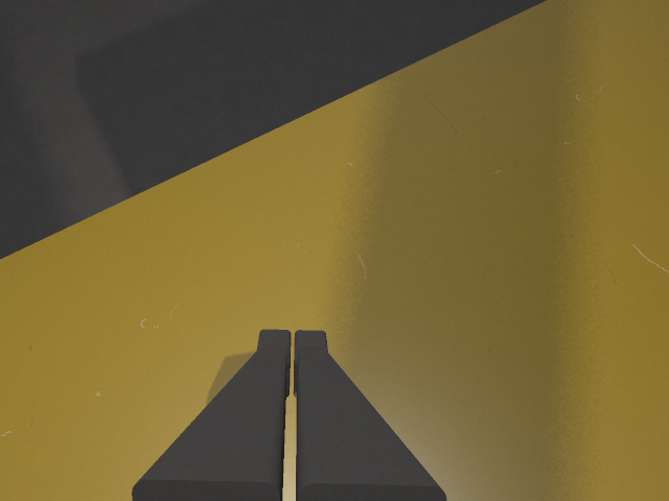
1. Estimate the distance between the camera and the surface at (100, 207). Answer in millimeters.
Around 1107 mm
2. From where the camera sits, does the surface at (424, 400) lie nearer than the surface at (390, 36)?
Yep
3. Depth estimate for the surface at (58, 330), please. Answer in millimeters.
Around 279 mm
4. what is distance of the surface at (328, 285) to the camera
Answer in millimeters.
Around 286 mm
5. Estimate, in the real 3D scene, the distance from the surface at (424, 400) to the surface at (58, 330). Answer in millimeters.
Around 193 mm
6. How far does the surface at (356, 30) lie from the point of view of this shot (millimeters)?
Around 1370 mm
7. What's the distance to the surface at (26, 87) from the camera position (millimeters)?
Around 1340 mm
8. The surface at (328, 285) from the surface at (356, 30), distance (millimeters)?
Around 1228 mm
